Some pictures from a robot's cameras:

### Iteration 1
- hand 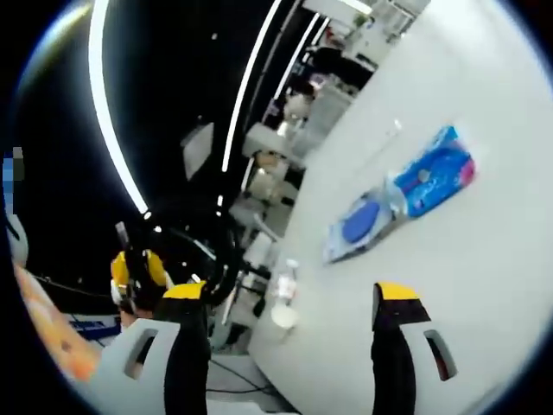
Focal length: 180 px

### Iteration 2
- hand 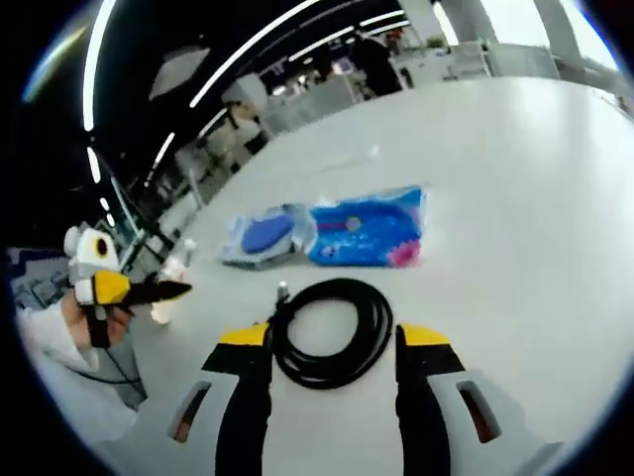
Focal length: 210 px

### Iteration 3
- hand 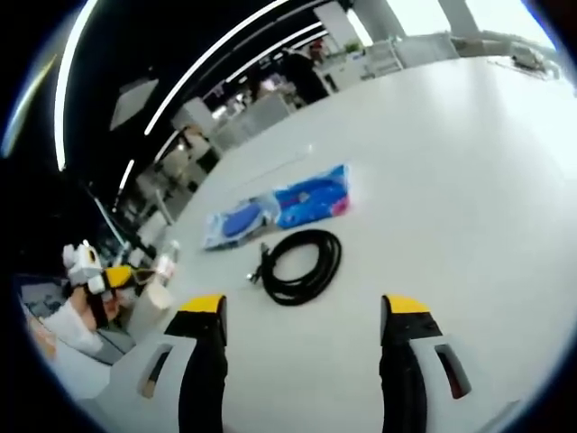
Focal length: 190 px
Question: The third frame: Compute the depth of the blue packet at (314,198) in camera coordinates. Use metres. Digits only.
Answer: 0.30

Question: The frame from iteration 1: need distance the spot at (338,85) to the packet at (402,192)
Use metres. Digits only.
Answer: 2.95

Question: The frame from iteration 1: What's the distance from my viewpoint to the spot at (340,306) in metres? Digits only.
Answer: 0.27

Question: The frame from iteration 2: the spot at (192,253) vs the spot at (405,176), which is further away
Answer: spot at (192,253)

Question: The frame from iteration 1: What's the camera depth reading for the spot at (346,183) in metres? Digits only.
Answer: 0.51

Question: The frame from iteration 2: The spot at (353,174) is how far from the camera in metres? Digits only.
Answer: 0.35

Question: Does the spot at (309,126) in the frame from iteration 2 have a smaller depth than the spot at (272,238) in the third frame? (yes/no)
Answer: no

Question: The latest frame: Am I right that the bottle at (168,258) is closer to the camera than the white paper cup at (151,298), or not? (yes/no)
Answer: no

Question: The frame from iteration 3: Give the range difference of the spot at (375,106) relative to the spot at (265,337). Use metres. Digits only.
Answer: 0.28

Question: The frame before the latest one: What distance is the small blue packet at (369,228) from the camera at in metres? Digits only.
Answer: 0.22

